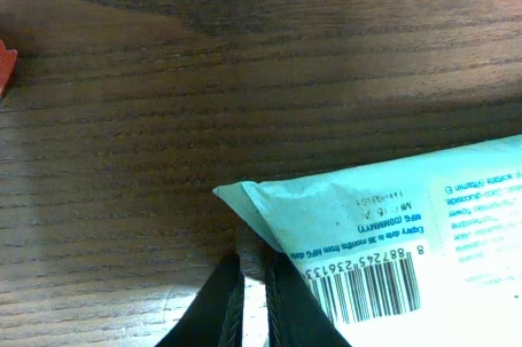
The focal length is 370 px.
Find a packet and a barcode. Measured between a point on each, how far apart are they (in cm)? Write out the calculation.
Packet: at (449, 244), depth ~ 7.9 cm
Barcode: at (365, 293), depth ~ 7.7 cm
Gap across the image ~ 2.1 cm
Depth gap = 7.9 - 7.7 = 0.2 cm
Straight-line distance = sqrt(gap across the image**2 + depth gap**2) = sqrt(2.1**2 + 0.2**2) = 2.1 cm
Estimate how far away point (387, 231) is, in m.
0.078
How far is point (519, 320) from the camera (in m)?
0.082
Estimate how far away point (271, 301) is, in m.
0.088
